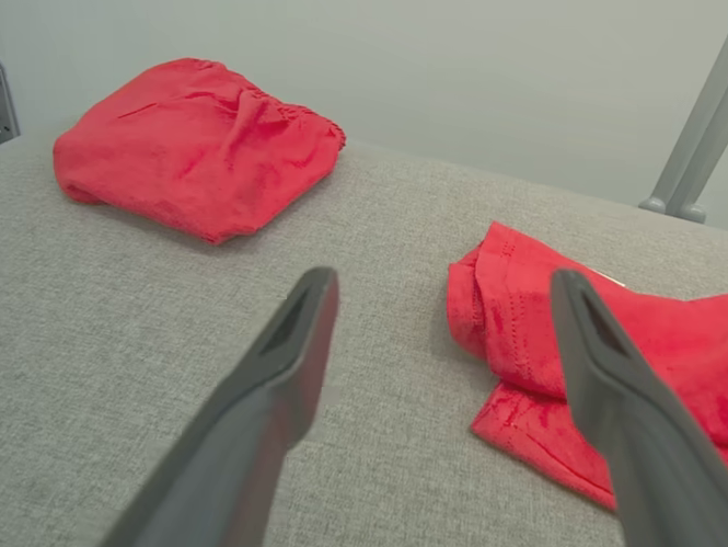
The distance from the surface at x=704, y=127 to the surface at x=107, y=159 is 656 millimeters.
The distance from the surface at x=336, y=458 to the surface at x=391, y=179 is 223 millimeters.
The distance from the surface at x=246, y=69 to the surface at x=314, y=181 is 410 millimeters.
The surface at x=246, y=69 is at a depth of 677 millimeters.
